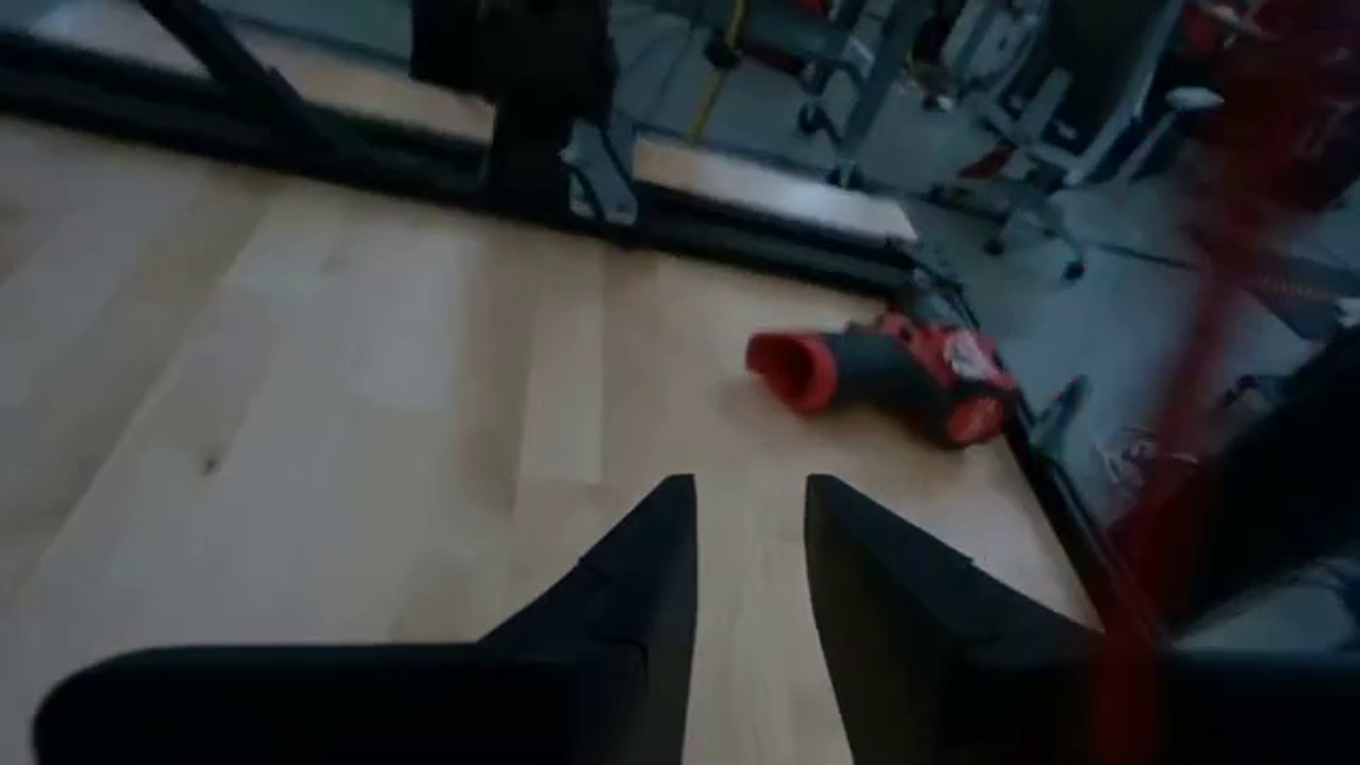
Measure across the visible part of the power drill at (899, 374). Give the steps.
Actual size ≈ 17.5 cm
Edges: (750, 341), (1015, 400)
Apparent size = √((1015 - 750)² + (400 - 341)²) = 271 px
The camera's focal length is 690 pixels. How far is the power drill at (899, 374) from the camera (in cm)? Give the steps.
Depth = focal length × actual size / apparent size = 690 × 17.5 / 271 = 44.6 cm
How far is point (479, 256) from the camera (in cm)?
46.0
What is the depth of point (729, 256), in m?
0.543
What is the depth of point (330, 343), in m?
0.371
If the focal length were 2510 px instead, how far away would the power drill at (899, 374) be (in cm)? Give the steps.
Depth = focal length × actual size / apparent size = 2510 × 17.5 / 271 = 162.1 cm
